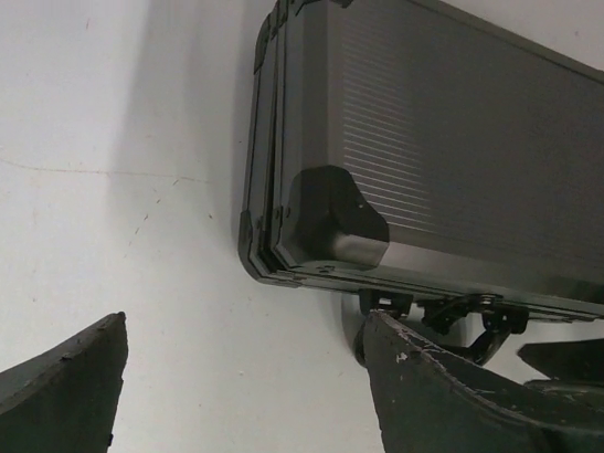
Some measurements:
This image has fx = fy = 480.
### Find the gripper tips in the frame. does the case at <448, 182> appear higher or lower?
higher

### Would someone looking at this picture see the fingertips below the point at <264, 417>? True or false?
false

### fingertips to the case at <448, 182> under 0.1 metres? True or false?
false

